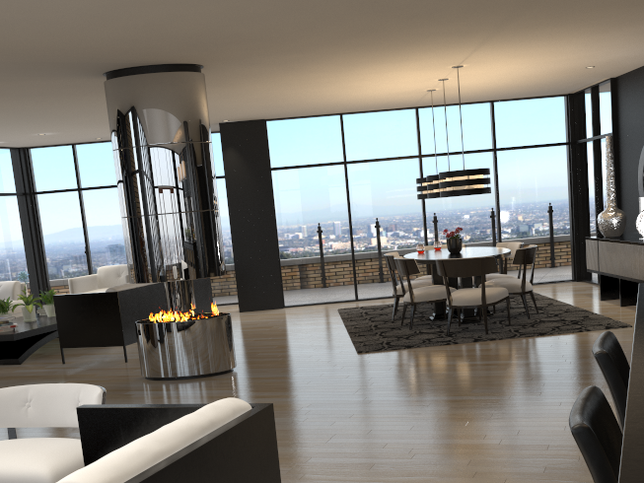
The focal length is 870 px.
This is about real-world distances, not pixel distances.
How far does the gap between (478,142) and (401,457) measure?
8805 millimetres

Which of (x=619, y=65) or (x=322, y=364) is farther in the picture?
(x=619, y=65)

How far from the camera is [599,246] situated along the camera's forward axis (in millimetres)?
10524

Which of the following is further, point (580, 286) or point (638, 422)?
point (580, 286)

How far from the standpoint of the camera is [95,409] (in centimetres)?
329

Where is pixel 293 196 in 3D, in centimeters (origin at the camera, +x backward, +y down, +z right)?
(-1295, -64, -41)

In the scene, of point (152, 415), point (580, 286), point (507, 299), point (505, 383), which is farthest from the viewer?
point (580, 286)

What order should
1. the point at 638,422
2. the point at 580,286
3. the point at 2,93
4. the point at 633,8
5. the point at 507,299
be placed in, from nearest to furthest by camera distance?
the point at 638,422 < the point at 633,8 < the point at 2,93 < the point at 507,299 < the point at 580,286

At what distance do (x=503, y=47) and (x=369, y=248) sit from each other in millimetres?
5131

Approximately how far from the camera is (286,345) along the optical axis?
30.5 ft

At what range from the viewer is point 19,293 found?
12268mm

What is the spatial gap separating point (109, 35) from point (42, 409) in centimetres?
309

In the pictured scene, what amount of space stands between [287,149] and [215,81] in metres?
4.07

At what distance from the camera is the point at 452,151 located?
42.5 feet

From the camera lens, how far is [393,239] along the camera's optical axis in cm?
1300

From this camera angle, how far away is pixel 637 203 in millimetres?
10806

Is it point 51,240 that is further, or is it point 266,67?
point 51,240

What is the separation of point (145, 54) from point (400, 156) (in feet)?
20.6

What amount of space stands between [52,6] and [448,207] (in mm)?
8343

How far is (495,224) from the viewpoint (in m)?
13.0

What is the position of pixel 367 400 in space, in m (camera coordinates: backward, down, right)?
(-6.29, 1.16, 0.33)

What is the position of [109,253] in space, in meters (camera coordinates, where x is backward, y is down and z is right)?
(-14.11, 0.21, -3.38)

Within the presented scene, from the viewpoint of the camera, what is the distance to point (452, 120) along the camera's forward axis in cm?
1294
